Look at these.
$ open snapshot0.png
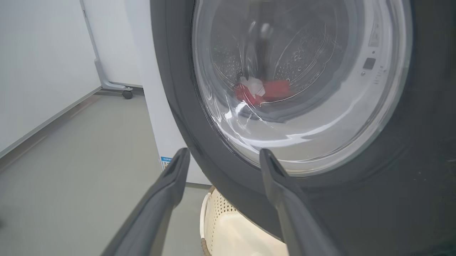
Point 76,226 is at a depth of 45.4 cm.
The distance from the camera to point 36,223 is 44.6 cm.
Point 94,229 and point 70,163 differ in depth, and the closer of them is point 94,229.
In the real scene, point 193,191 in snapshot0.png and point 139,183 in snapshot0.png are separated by 18.6 cm, point to point.
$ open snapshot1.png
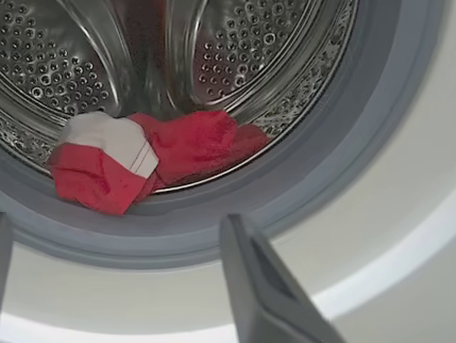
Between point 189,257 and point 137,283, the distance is 4.4 cm.
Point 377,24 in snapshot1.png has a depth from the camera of 31.7 cm.
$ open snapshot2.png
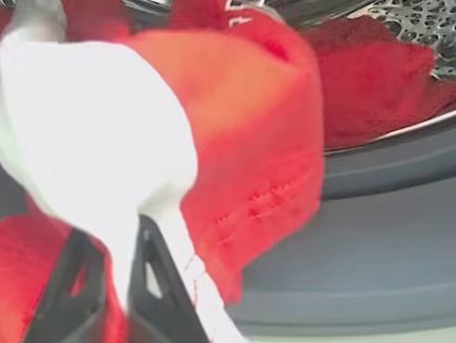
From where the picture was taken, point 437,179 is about 20.2 cm away.
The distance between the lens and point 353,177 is 20.8 cm.
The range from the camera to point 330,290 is 18.0 cm.
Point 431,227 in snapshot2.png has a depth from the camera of 18.8 cm.
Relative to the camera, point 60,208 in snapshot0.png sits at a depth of 48.6 cm.
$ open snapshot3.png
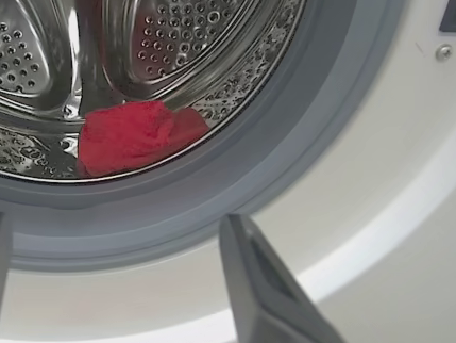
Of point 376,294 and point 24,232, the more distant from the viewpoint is point 376,294.
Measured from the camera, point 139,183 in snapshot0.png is 58.6 cm away.
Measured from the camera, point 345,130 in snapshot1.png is 33.8 cm away.
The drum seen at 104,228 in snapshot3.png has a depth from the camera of 30.7 cm.
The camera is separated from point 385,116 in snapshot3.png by 30.5 cm.
